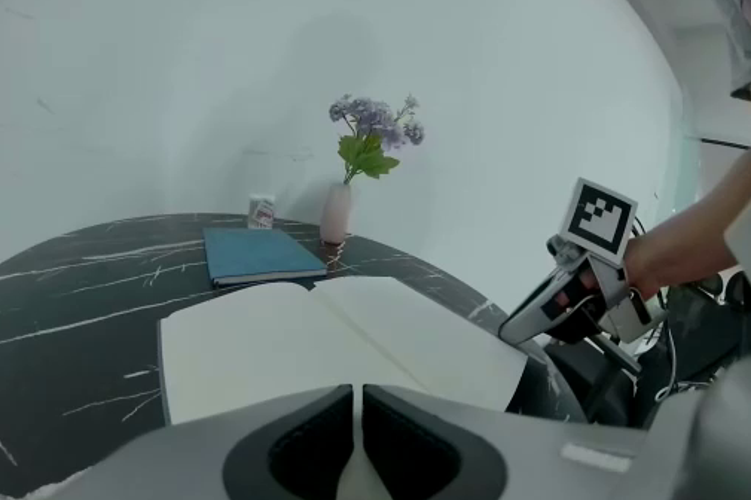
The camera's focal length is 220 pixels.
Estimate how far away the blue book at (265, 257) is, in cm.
31.4
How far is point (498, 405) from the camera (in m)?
0.15
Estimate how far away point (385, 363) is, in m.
0.17
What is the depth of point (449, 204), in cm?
62.7
